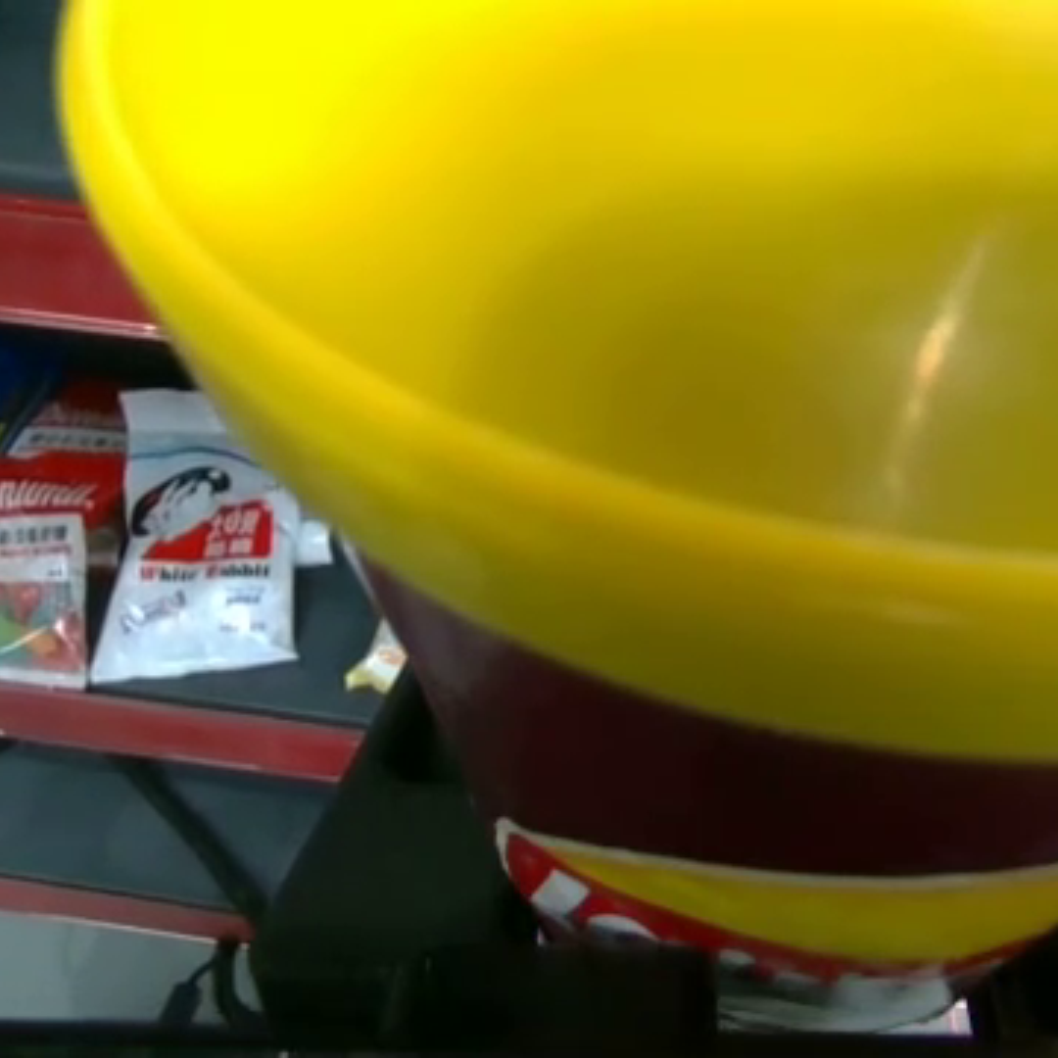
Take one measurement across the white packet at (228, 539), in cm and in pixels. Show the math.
Real size ≈ 11.6 cm
Edge pixels: (127, 537), (295, 541)
Size in pixels = sqrt((295 - 127)^2 + (541 - 537)^2) = 168 px
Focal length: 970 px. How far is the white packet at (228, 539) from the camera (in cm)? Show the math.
Distance = focal length * real size / size in pixels = 970 * 11.6 / 168 = 67.0 cm
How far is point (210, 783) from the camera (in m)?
1.02
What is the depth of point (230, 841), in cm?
99.0
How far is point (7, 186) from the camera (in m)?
0.30
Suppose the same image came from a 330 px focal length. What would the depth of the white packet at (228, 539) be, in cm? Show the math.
Distance = focal length * real size / size in pixels = 330 * 11.6 / 168 = 22.8 cm
